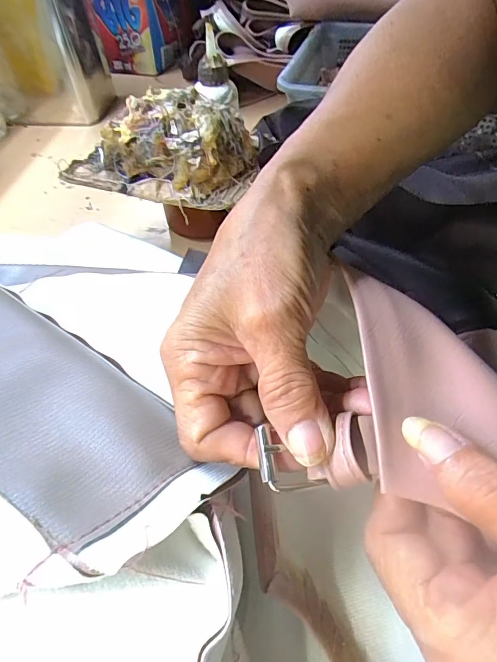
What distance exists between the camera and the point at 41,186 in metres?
0.484

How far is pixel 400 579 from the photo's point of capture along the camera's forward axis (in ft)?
0.391

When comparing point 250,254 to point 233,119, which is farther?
point 233,119

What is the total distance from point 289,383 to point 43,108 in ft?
2.070

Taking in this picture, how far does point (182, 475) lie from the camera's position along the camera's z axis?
14.3 centimetres

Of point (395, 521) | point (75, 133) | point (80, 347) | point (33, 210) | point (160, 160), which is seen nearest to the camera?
point (395, 521)

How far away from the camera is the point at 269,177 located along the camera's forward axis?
162mm

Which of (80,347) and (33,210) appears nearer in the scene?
(80,347)

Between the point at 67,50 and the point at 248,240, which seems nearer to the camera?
the point at 248,240

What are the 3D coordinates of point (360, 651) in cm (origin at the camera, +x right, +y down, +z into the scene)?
(4.5, 13.0, 16.7)

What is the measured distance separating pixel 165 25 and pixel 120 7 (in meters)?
0.070

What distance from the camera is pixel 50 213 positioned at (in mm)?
447

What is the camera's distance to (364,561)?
0.187 meters

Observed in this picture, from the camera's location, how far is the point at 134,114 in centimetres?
32.1

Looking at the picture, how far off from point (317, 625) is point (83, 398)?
13.0 centimetres

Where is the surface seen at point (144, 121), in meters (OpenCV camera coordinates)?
(-0.080, -0.163, 0.322)

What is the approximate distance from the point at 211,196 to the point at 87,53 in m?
0.485

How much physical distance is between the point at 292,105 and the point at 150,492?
0.433 meters

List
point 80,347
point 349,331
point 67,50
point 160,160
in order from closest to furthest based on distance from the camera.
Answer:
point 80,347, point 349,331, point 160,160, point 67,50

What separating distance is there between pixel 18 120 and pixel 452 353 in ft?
2.229

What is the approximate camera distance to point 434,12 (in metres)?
0.202

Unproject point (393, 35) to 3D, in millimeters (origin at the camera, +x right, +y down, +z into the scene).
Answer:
(69, -142, 198)

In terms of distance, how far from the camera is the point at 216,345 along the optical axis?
0.148m
